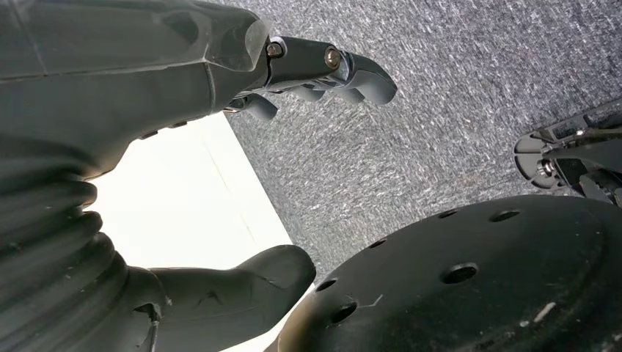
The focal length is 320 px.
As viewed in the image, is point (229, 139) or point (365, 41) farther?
point (229, 139)

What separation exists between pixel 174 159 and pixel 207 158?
108 mm

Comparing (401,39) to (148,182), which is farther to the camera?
(148,182)

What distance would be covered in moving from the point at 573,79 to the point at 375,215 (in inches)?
18.65

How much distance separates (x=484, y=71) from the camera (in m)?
0.541

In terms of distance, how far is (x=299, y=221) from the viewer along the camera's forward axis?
1.017m

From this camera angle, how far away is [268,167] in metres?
1.033

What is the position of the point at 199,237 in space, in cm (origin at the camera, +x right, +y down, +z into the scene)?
(-32.2, 17.2, 92.2)

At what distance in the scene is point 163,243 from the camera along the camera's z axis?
2.789 feet

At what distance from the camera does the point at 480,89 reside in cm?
55.5

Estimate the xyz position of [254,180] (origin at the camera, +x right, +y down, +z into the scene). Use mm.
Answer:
(-193, 5, 1087)

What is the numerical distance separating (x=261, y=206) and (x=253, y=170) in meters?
0.127

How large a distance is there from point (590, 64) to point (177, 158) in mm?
958

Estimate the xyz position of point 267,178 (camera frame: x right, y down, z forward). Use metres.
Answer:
(-0.144, 0.000, 1.056)

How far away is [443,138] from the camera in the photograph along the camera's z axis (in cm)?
62.8

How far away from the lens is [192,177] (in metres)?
0.971

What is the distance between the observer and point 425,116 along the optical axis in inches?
25.06

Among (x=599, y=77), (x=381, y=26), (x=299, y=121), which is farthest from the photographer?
(x=299, y=121)

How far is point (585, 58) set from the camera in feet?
1.487

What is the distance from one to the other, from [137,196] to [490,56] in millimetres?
865

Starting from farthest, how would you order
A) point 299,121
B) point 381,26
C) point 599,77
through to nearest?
1. point 299,121
2. point 381,26
3. point 599,77

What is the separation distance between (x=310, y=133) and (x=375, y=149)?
0.663ft

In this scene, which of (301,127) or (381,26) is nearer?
(381,26)
